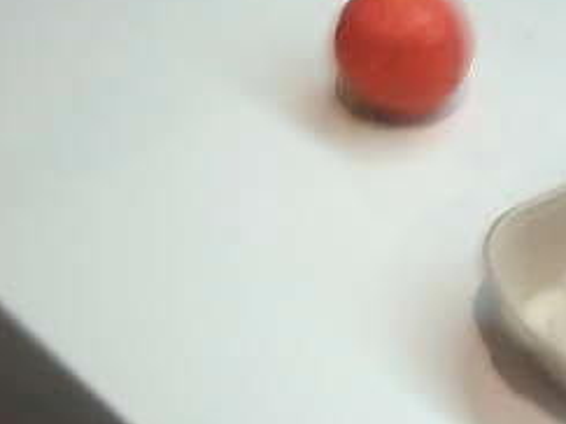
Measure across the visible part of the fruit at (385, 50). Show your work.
Actual size ≈ 7.4 cm
Endpoints: (331, 50), (471, 50)
Apparent size = 471 - 331 = 140 px
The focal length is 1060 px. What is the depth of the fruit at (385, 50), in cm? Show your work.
Distance = focal length * actual size / apparent size = 1060 * 7.4 / 140 = 56.0 cm
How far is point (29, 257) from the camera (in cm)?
51.7
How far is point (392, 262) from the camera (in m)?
0.516
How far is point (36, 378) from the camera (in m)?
0.502
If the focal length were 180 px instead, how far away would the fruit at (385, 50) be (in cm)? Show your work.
Distance = focal length * actual size / apparent size = 180 * 7.4 / 140 = 9.5 cm
